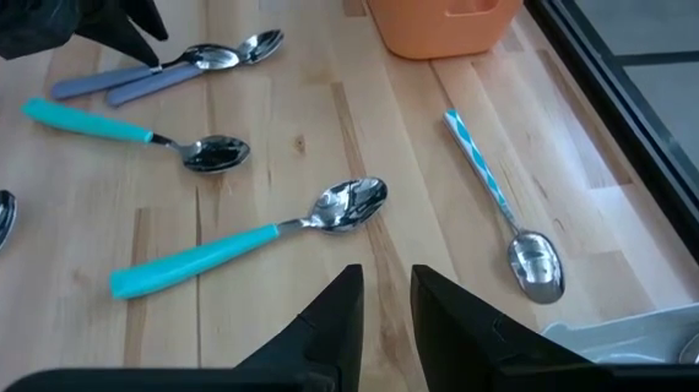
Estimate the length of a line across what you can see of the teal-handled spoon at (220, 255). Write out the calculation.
True size ≈ 19.2 cm
Opposite edges: (115, 297), (386, 191)
Size in the image = √((386 − 115)² + (297 − 191)²) = 291 px
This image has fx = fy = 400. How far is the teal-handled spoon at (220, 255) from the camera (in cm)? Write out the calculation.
Depth = focal length × true size ÷ size in the image = 400 × 19.2 ÷ 291 = 26.4 cm
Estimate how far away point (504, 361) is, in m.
0.060
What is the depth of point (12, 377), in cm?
23.2
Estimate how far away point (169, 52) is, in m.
0.379
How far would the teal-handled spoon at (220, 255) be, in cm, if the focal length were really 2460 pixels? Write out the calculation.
Depth = focal length × true size ÷ size in the image = 2460 × 19.2 ÷ 291 = 162.3 cm
